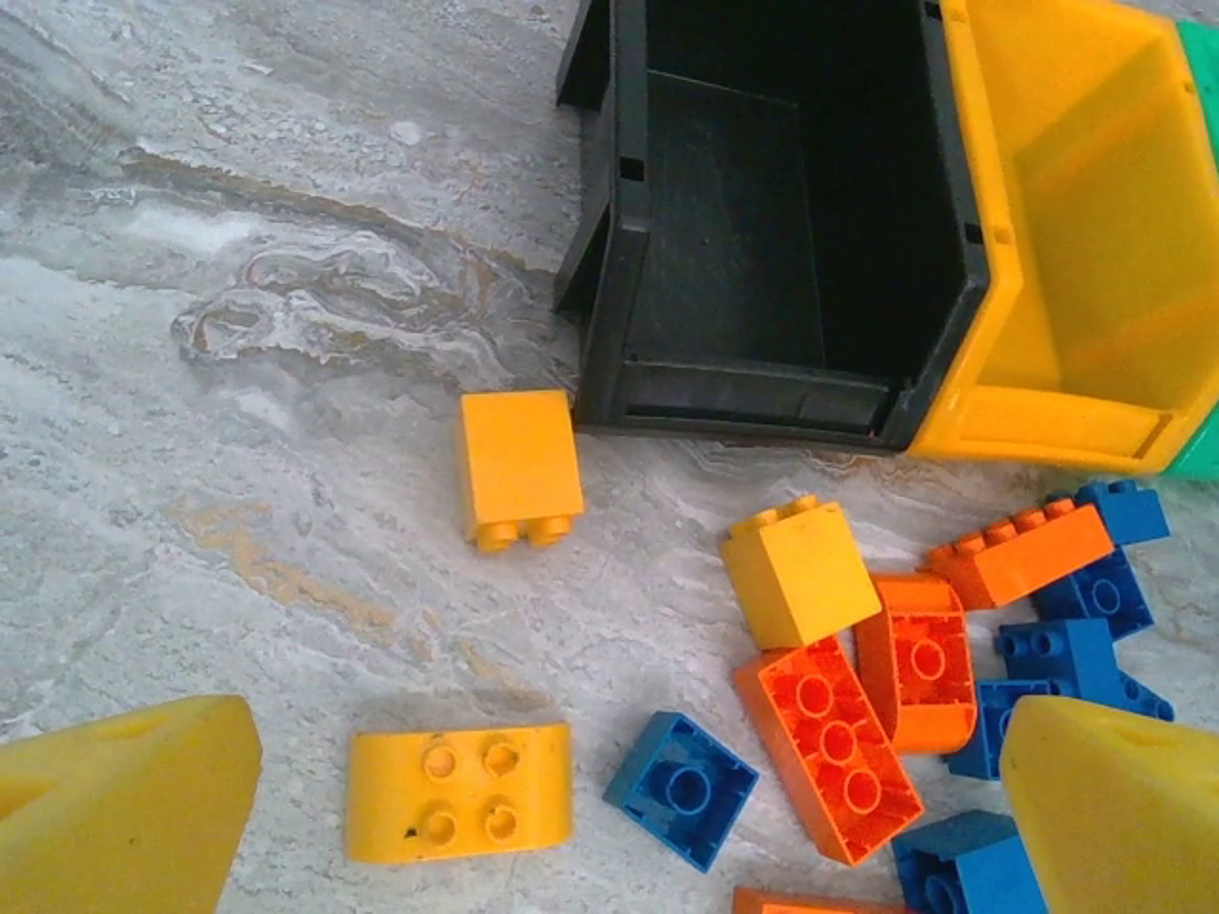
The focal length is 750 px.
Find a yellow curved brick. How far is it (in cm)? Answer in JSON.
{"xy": [458, 791], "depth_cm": 19.8}
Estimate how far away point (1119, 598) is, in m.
0.283
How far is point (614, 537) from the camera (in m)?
0.251
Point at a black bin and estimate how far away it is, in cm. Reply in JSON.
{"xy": [762, 400], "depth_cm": 24.0}
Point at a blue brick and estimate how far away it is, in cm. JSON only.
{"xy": [680, 787], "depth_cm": 22.1}
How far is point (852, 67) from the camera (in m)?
0.289
